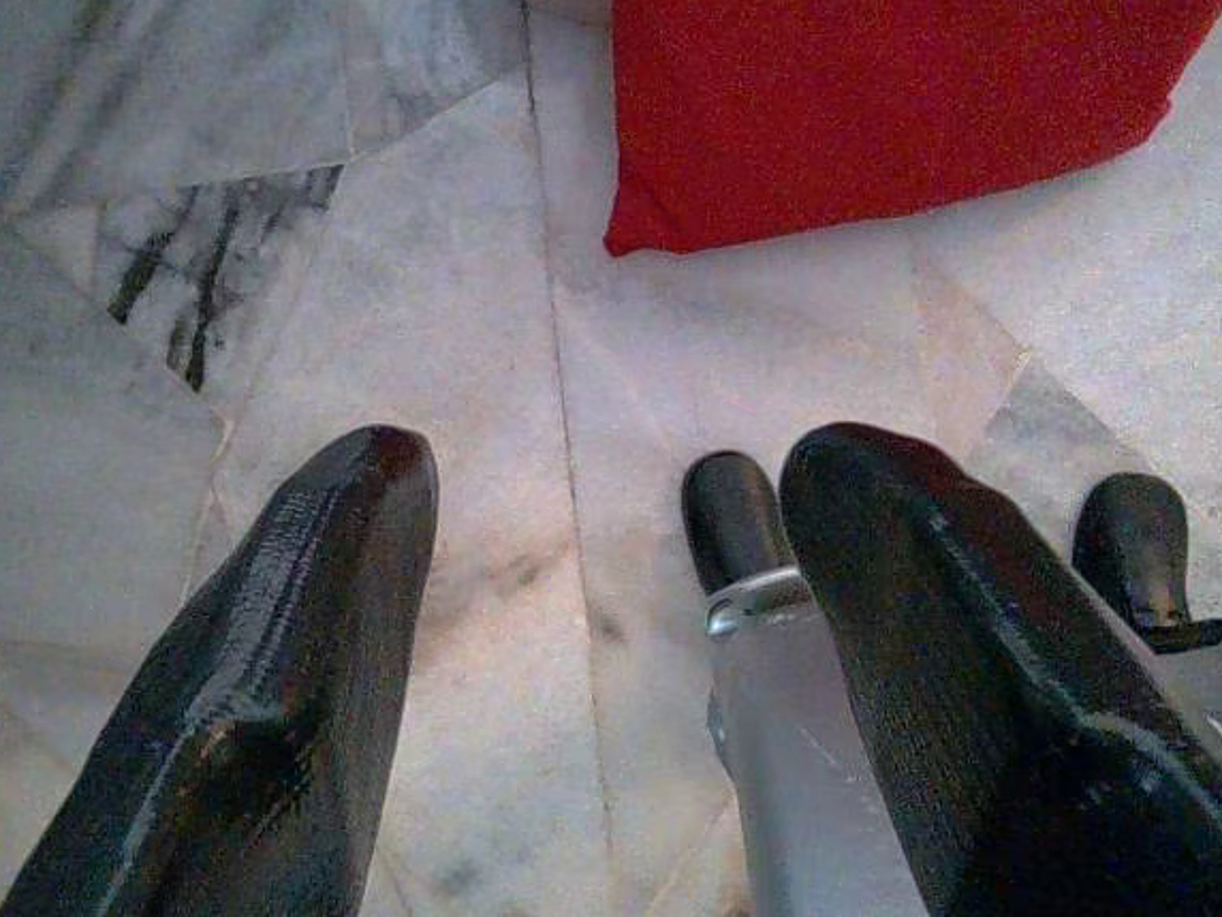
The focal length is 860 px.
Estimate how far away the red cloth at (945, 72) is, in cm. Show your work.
True size: about 33.7 cm
Endpoints: (616, 72), (1180, 72)
Apparent size = 1180 - 616 = 564 px
Depth = focal length * true size / apparent size = 860 * 33.7 / 564 = 51.4 cm
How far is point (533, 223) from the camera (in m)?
0.65
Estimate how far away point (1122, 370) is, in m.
0.62
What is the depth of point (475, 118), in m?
0.66
